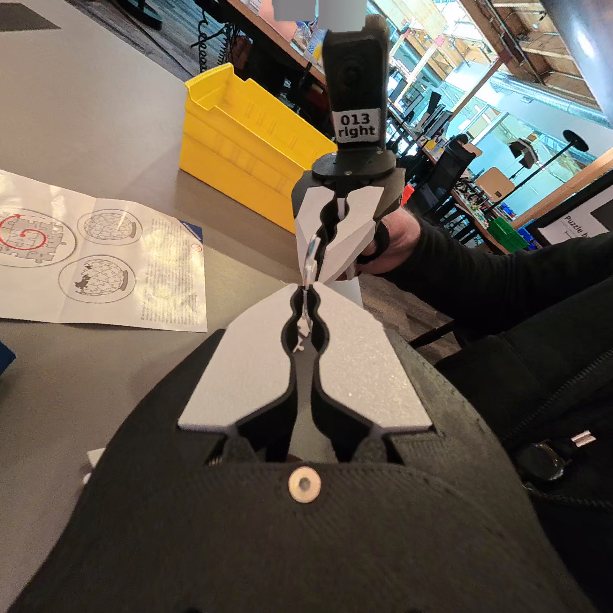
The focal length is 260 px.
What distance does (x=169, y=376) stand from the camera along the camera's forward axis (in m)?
0.076

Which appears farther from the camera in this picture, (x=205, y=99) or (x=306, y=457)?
(x=205, y=99)

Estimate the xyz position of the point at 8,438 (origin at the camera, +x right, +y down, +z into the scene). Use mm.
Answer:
(-168, 74, 145)

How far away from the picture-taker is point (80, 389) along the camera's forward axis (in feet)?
0.570

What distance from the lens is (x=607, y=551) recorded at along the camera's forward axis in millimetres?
168

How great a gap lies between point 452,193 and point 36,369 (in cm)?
313.0

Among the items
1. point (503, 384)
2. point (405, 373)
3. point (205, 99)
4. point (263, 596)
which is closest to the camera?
point (263, 596)

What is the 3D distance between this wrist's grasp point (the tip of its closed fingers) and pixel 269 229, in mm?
292

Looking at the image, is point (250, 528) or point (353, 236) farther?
point (353, 236)

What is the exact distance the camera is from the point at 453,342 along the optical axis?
2310mm

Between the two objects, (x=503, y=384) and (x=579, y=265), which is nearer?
(x=503, y=384)

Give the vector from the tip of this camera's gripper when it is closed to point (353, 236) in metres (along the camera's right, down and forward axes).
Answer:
(0.032, -0.037, 0.030)

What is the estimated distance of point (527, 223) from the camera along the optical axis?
13.305 ft

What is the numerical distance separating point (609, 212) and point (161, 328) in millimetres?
800

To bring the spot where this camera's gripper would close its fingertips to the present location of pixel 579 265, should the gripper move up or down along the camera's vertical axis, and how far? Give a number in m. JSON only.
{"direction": "up", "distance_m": 0.038}

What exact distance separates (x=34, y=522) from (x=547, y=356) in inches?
16.26

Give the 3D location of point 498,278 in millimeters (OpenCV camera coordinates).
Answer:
(260, -38, 348)

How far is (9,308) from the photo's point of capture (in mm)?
176

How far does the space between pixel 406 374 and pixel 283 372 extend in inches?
1.45

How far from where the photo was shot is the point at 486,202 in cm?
298.2

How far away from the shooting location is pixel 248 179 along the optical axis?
0.367m

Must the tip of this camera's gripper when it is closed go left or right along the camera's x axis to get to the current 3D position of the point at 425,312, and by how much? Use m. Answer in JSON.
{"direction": "right", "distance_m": 1.074}

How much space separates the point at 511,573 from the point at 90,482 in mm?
77

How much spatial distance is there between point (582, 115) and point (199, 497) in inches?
275.26

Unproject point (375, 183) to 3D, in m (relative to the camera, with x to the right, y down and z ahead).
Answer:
(0.056, -0.098, 0.206)

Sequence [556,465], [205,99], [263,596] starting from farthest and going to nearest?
1. [205,99]
2. [556,465]
3. [263,596]

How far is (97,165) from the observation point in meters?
0.289
